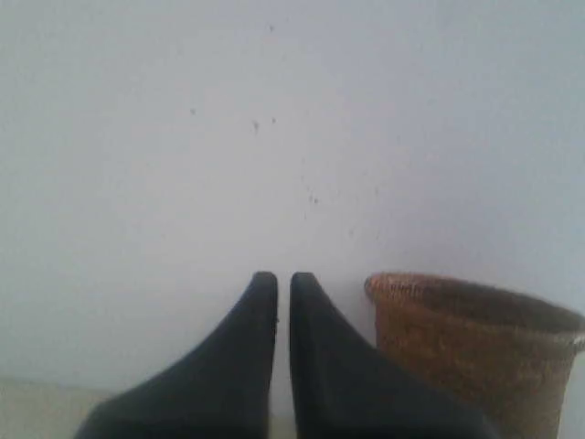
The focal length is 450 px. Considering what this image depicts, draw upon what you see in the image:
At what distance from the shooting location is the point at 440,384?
0.488 metres

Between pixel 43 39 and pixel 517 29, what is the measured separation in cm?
69.8

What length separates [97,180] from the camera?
0.673m

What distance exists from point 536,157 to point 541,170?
2.1 centimetres

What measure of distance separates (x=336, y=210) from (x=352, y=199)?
0.029 m

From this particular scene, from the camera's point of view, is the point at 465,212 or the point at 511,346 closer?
the point at 511,346

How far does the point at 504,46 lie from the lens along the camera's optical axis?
67.5cm

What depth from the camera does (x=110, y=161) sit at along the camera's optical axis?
673 mm

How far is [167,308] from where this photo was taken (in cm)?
67.7

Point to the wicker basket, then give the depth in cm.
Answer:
[476, 353], 45.8 cm

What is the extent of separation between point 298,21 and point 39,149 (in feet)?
1.398

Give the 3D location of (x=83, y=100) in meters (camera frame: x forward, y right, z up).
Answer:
(0.670, -0.306, 0.146)

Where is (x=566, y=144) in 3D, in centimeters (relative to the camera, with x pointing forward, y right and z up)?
(68.4, 41.4, 8.3)

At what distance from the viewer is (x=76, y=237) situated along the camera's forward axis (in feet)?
2.209

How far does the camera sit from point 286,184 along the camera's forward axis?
0.678 m

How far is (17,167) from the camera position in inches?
26.41

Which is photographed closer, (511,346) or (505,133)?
(511,346)
